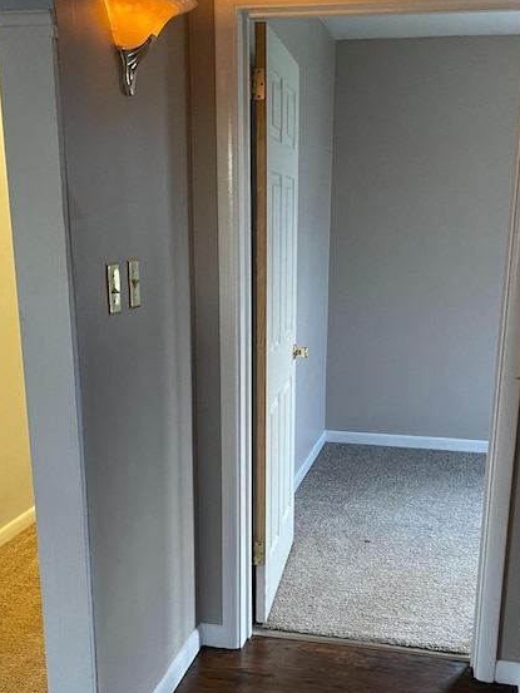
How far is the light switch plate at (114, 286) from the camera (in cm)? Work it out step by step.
Opposite edges: (113, 263), (115, 314)
True size ~ 12.5 cm
Size in pixels = sqrt((115 - 113)**2 + (314 - 263)**2) = 51 px
Focal length ~ 750 px
Depth = focal length * true size / size in pixels = 750 * 12.5 / 51 = 183.8 cm
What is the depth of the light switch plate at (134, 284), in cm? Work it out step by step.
Opposite edges: (132, 260), (135, 309)
True size ~ 12.9 cm
Size in pixels = sqrt((135 - 132)**2 + (309 - 260)**2) = 49 px
Depth = focal length * true size / size in pixels = 750 * 12.9 / 49 = 197.4 cm
